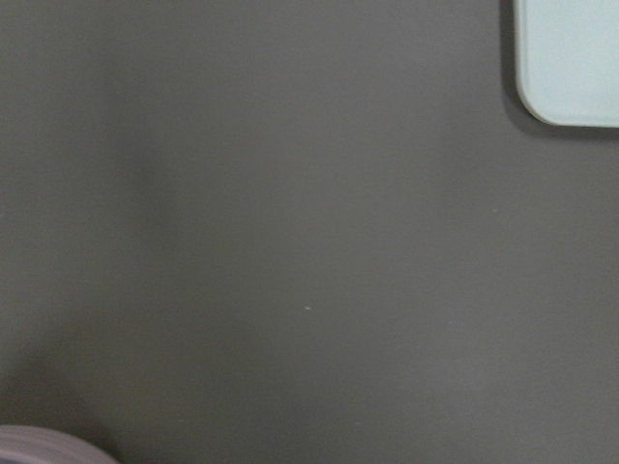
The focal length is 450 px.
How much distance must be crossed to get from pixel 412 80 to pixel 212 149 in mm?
164

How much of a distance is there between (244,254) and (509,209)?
217mm

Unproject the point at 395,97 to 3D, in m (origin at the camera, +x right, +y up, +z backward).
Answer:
(0.066, 0.107, -0.350)

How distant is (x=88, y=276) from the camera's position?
0.314 metres

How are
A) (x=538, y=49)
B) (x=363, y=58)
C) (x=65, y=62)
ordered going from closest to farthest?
(x=65, y=62) → (x=363, y=58) → (x=538, y=49)

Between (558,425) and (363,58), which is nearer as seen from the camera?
(363,58)

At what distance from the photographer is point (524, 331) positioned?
371 millimetres

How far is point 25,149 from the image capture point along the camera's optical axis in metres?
0.306

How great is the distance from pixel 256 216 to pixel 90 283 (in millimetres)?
125

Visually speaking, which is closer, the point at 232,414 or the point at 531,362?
the point at 232,414

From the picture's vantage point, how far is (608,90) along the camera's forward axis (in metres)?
0.380

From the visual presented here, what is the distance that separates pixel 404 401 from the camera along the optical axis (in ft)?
1.164

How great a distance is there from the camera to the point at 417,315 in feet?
1.166

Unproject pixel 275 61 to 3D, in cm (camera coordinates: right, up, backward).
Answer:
(-2.6, 12.9, -33.4)

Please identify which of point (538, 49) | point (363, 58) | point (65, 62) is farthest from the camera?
point (538, 49)

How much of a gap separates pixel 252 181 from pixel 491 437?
28.3cm

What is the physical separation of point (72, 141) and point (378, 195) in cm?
22.4

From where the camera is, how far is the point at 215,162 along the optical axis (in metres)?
0.327

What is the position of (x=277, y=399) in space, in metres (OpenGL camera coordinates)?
(-0.025, -0.124, -0.338)

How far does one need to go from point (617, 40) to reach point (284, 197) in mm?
317

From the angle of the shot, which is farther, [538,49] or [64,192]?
[538,49]

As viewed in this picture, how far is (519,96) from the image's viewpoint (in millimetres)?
368

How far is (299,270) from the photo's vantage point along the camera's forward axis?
33.9cm
